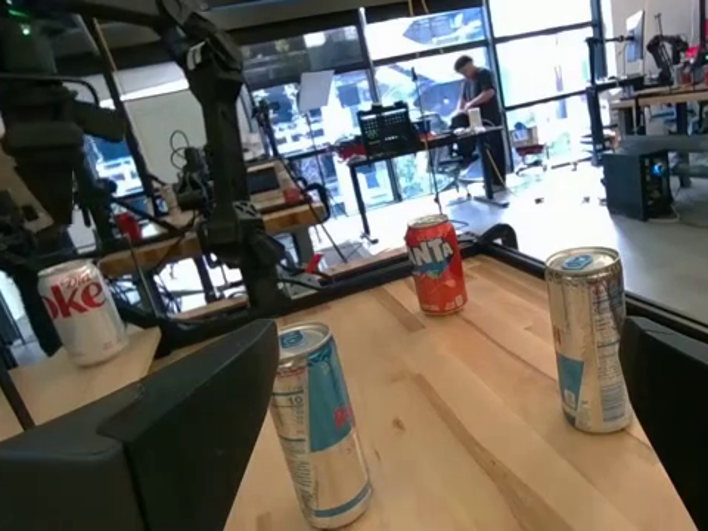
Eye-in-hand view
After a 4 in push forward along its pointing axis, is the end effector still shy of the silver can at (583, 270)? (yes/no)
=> yes
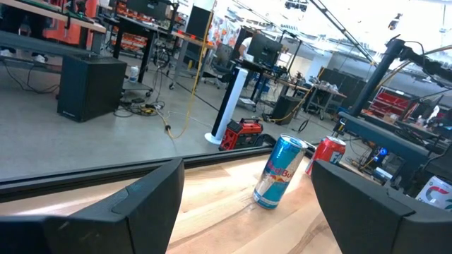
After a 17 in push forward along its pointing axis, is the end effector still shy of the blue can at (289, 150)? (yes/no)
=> no
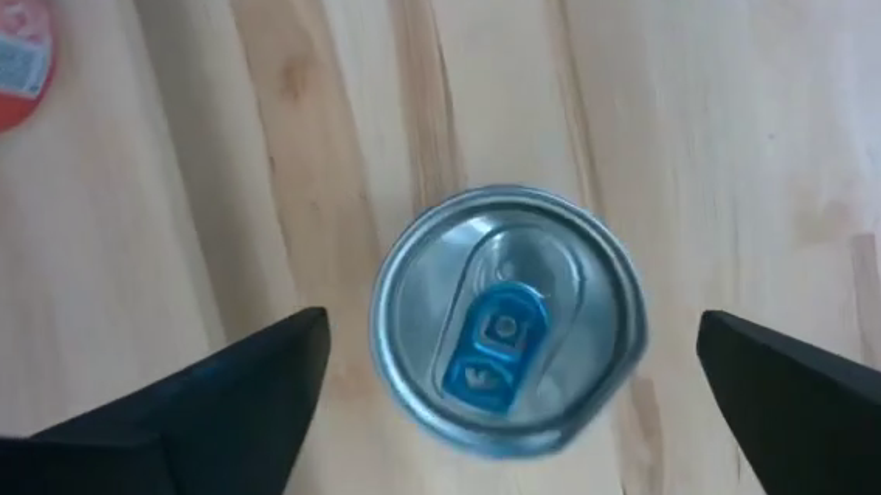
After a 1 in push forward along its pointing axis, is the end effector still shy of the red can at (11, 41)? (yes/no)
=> yes
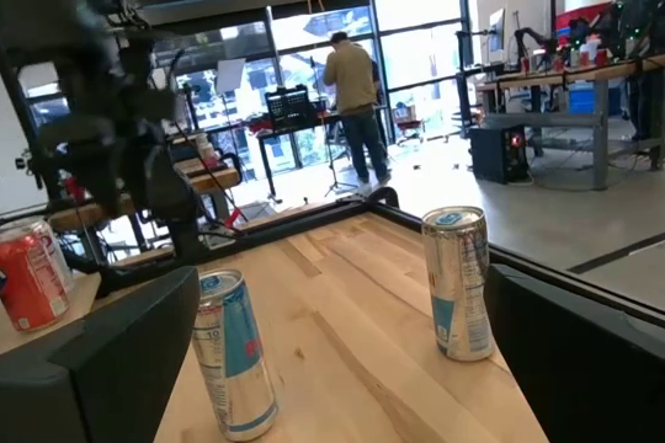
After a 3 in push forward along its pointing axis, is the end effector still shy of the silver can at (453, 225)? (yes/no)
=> yes
